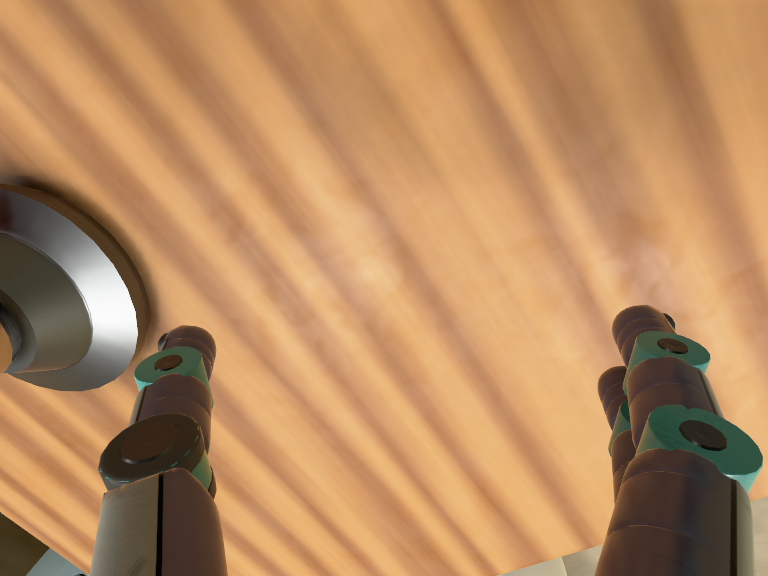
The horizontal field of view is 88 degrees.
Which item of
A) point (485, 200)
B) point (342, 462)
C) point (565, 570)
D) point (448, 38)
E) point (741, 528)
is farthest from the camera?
point (565, 570)

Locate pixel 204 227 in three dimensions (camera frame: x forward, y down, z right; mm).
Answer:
(249, -38, -112)

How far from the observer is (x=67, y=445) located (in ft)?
1.141

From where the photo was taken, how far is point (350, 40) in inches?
7.85

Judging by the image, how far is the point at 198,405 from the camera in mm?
90

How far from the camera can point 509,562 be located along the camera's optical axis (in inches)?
13.88

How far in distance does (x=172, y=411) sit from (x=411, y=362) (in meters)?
0.203

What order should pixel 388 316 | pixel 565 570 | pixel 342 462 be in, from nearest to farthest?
pixel 388 316 → pixel 342 462 → pixel 565 570

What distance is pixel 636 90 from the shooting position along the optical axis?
0.196 m

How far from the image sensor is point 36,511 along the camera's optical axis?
15.48 inches

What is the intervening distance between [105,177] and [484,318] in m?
0.250

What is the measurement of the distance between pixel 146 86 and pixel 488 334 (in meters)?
0.247

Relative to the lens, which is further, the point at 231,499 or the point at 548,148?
the point at 231,499

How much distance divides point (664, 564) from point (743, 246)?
0.816 ft

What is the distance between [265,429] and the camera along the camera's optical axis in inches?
12.44

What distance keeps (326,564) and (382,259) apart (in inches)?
12.48

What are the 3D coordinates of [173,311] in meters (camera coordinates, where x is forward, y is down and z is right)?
(0.278, 0.016, -0.147)

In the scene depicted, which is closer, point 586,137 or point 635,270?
point 586,137

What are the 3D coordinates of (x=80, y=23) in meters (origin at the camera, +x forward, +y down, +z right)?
(0.209, -0.138, -0.159)

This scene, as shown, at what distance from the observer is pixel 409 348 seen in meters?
0.271

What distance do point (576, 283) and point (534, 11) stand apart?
145mm

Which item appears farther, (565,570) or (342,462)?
(565,570)

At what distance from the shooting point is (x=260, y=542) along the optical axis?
377 mm
